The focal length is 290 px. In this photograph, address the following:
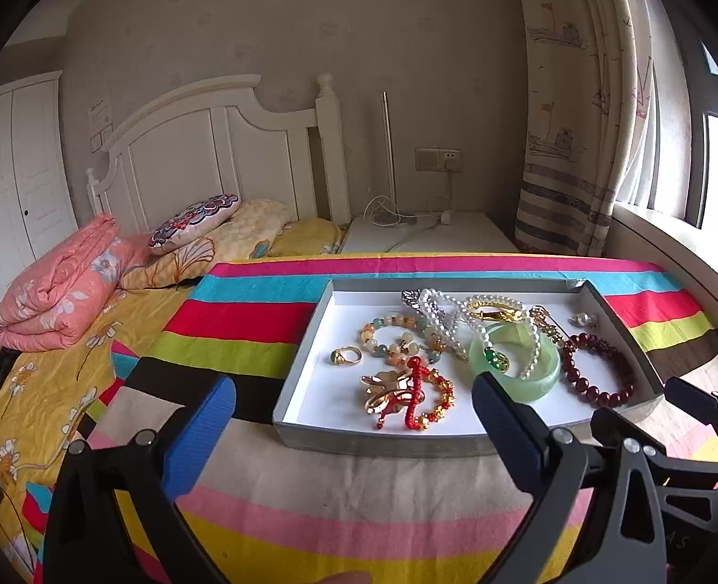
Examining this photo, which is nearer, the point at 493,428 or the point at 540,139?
the point at 493,428

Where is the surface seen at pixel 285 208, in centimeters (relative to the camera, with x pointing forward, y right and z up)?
(103.4, -27.7, 31.7)

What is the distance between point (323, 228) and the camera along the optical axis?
0.962 meters

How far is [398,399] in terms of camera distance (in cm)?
17.2

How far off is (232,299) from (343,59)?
3.142 feet

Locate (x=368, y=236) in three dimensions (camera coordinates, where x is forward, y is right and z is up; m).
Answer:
(0.871, 0.029, 0.168)

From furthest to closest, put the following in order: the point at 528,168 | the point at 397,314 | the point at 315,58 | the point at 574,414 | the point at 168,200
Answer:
the point at 168,200, the point at 315,58, the point at 528,168, the point at 397,314, the point at 574,414

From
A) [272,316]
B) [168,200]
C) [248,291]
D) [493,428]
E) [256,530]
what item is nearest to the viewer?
[493,428]

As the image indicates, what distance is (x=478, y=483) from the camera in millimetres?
132

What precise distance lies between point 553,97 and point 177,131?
1385 millimetres

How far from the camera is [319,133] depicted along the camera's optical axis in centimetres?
89.8

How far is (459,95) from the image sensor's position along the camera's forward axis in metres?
0.808

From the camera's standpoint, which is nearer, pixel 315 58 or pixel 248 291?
pixel 248 291

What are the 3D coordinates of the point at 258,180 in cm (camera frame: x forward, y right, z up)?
(101.6, -38.8, 43.6)

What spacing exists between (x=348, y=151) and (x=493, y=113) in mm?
570

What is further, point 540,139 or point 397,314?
point 540,139

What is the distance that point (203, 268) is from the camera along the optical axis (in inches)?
28.22

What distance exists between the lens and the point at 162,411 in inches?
7.38

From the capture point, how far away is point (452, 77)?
774 millimetres

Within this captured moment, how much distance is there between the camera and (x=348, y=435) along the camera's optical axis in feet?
0.470

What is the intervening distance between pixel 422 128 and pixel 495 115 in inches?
11.36

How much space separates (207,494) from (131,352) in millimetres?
399

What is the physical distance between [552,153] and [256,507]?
0.920 m
